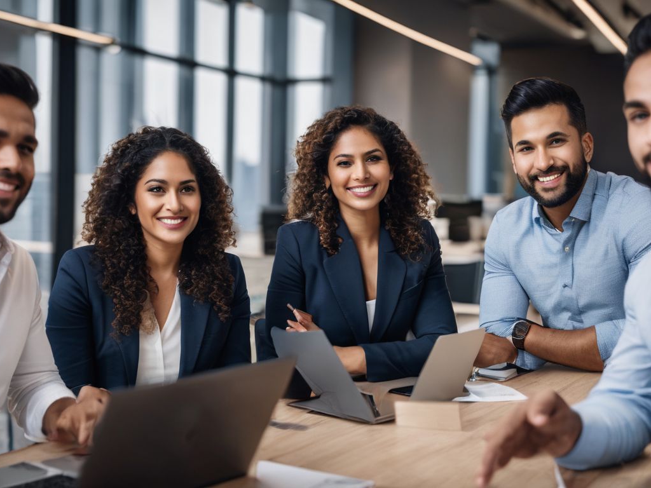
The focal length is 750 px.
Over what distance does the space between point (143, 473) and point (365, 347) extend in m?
0.99

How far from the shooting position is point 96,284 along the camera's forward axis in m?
2.03

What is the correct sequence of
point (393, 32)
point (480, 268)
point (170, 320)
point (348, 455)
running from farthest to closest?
point (393, 32), point (480, 268), point (170, 320), point (348, 455)

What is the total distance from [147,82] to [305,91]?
3.06m

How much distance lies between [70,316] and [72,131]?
15.8 ft

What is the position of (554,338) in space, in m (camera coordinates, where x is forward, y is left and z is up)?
(2.17, -0.66, -0.28)

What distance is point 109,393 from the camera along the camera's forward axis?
5.27 ft

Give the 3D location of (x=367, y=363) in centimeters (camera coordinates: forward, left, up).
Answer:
(197, -11, -32)

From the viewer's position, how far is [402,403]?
5.14 feet

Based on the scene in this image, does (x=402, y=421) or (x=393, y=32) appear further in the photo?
(x=393, y=32)

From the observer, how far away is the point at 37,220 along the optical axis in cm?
632

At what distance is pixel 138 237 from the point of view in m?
2.21

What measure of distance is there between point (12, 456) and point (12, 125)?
2.12 feet

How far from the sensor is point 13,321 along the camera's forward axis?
5.28 ft

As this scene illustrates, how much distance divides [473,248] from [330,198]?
513 centimetres

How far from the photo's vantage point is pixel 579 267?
2311mm

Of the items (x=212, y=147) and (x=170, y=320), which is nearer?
(x=170, y=320)

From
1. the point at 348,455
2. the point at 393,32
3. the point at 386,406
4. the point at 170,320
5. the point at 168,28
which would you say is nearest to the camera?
the point at 348,455

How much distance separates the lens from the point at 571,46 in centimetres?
1015

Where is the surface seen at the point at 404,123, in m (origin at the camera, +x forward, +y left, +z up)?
(9.86, -1.04, 1.59)

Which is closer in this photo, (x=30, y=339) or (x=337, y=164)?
(x=30, y=339)

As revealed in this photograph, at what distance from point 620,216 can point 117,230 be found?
1.52 metres

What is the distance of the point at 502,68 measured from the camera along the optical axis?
35.6ft
